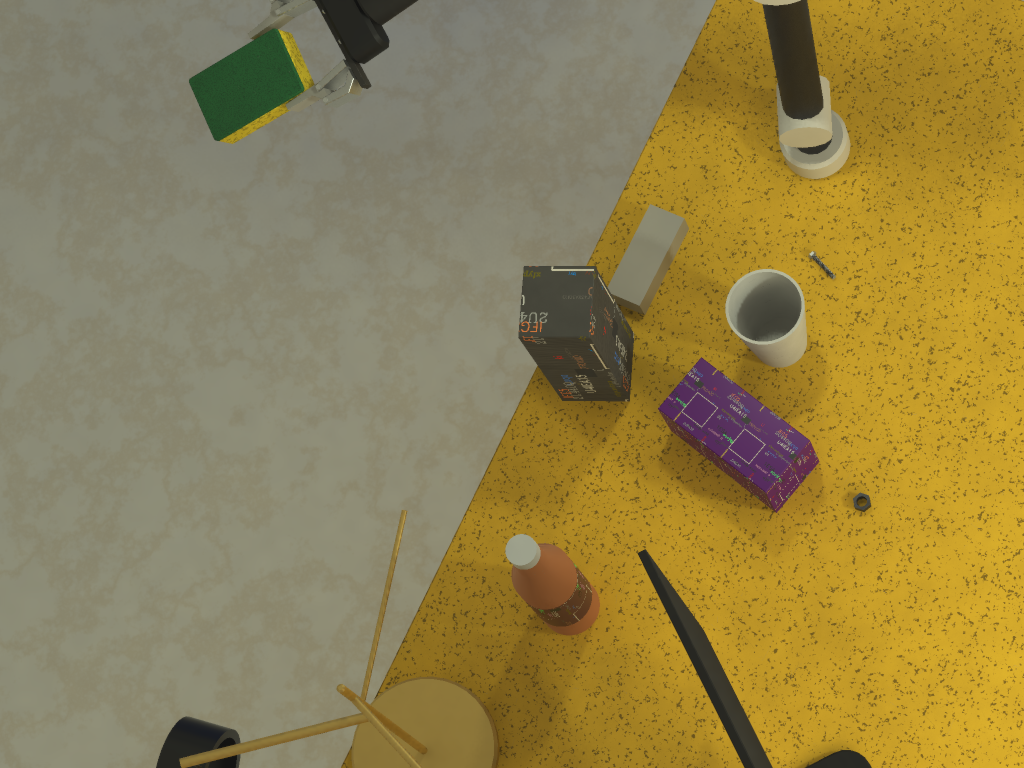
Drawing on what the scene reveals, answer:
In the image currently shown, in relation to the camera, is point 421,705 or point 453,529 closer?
point 421,705

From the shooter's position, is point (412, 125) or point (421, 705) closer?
point (421, 705)

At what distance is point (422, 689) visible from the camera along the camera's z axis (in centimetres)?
303.3

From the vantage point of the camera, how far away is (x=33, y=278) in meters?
4.09

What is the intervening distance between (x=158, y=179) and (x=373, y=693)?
0.78m

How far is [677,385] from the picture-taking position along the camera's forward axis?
9.850 ft

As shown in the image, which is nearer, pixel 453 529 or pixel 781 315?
pixel 781 315

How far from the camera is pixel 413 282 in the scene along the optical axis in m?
3.96

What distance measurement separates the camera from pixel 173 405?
3987 millimetres

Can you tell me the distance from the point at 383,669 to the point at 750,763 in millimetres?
1334

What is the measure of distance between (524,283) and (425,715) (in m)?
0.45

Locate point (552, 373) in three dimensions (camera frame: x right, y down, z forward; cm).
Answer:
(4.0, -1.0, 301.7)

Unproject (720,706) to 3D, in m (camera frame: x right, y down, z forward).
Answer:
(0.175, 0.271, 2.552)

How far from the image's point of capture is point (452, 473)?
3.87 m

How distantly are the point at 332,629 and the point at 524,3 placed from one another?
879mm

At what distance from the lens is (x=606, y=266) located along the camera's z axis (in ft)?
10.30

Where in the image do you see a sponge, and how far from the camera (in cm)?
[251,86], 290.4 cm

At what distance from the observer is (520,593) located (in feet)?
9.53

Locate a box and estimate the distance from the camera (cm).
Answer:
[739,434], 297.3 cm
